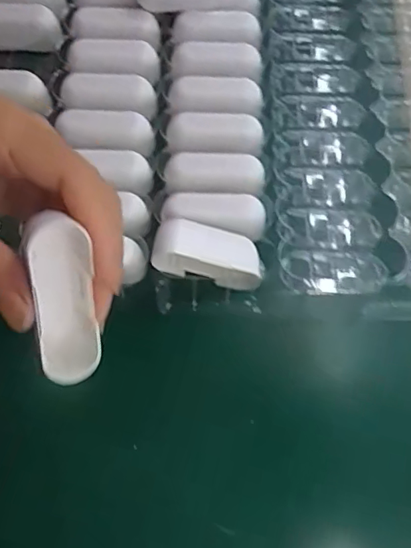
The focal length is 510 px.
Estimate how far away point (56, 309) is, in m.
0.186
